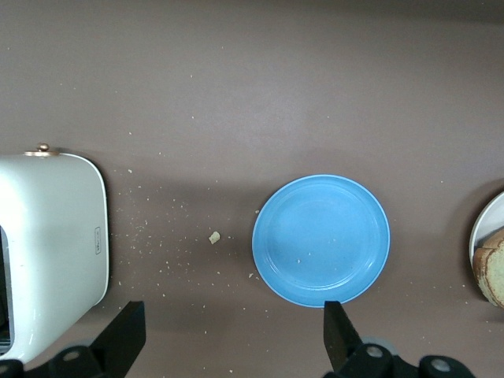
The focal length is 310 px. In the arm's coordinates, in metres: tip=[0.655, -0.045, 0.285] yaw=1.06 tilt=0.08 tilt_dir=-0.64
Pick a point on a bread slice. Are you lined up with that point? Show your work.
Bread slice: at (489, 256)
Where the gripper would land: (249, 201)
Offset right in the picture ≈ 0.335 m
Offset up in the picture ≈ -0.077 m
Picture right, in the arm's axes = (cos(yaw), sin(yaw)) = (cos(1.06), sin(1.06)) = (0.489, 0.872)
Picture up, in the arm's axes = (-sin(yaw), cos(yaw)) = (-0.872, 0.489)
Move = offset right * picture right + offset up * picture up = 0.335 * (0.489, 0.872) + (-0.077) * (-0.872, 0.489) = (0.231, 0.254) m
New position = tip + move = (0.655, -0.045) + (0.231, 0.254) = (0.886, 0.209) m
Distance to move = sqrt(0.231^2 + 0.254^2) = 0.343 m
Lined up (within 0.02 m)? 0.343 >= 0.02, so no
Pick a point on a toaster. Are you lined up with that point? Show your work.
Toaster: at (53, 200)
Where the gripper would land: (249, 201)
Offset right in the picture ≈ -0.208 m
Offset up in the picture ≈ 0.030 m
Picture right, in the arm's axes = (cos(yaw), sin(yaw)) = (cos(1.06), sin(1.06)) = (0.489, 0.872)
Picture up, in the arm's axes = (-sin(yaw), cos(yaw)) = (-0.872, 0.489)
Move = offset right * picture right + offset up * picture up = -0.208 * (0.489, 0.872) + 0.030 * (-0.872, 0.489) = (-0.128, -0.167) m
New position = tip + move = (0.655, -0.045) + (-0.128, -0.167) = (0.527, -0.212) m
Distance to move = sqrt((-0.128)^2 + (-0.167)^2) = 0.210 m
Lined up (within 0.02 m)? 0.210 >= 0.02, so no
